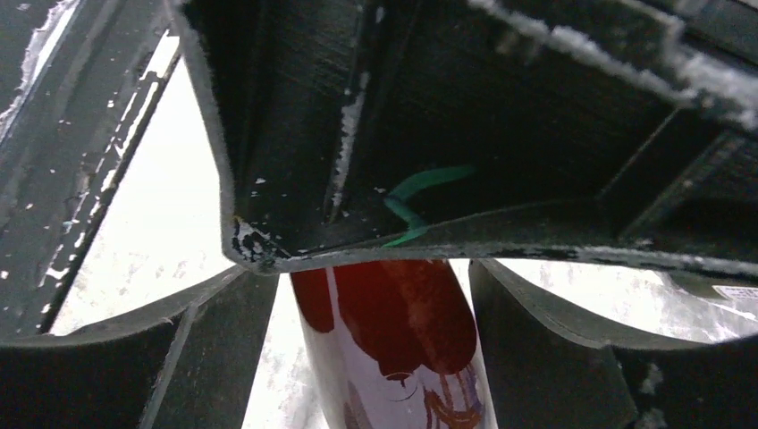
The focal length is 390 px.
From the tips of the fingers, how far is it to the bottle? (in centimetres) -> 4.3 centimeters
